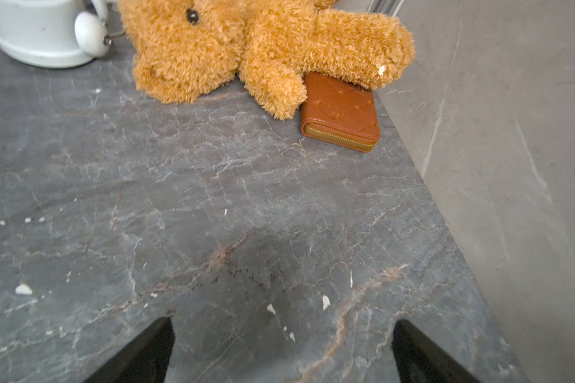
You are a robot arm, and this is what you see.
| TCP correction for the white alarm clock | left by 22.2cm, up by 12.0cm |
| the teddy bear in-plane fingertip correction | left by 3.7cm, up by 12.0cm |
| the brown wallet offset left or right of the jaws | right by 6.7cm |
| forward gripper travel left to the brown wallet | 23.5cm |
| Hand cam up/down from the gripper axis for the brown wallet | up |
| the white alarm clock distance along gripper axis | 17.2cm |
